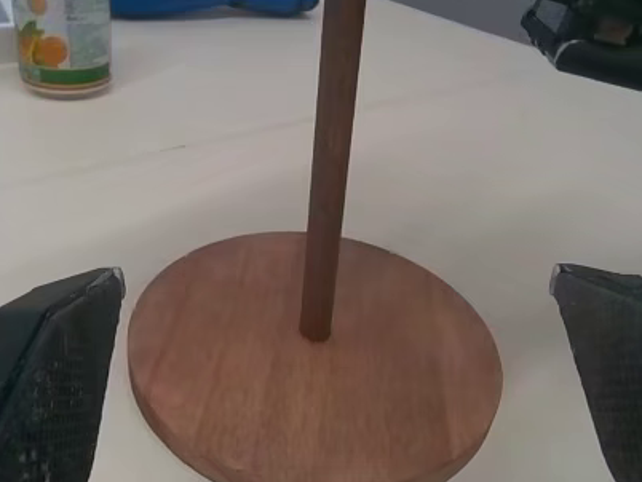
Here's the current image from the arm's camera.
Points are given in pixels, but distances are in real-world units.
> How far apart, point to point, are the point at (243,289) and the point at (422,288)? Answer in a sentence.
The distance from the point at (243,289) to the point at (422,288) is 7.6 cm.
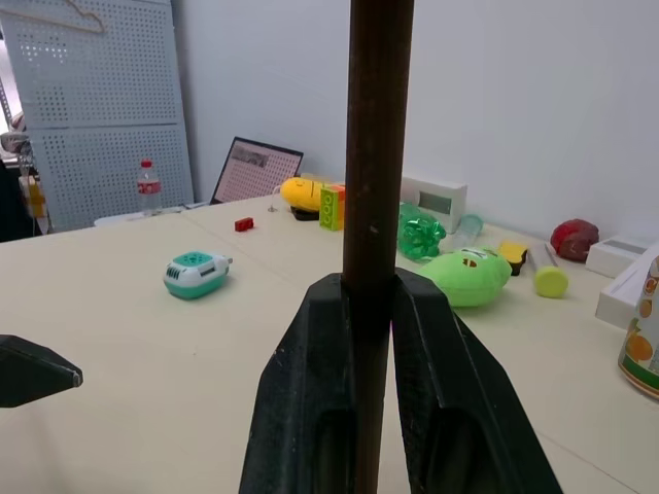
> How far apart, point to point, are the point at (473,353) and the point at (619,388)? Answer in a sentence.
The distance from the point at (473,353) to the point at (619,388) is 35.8 cm.
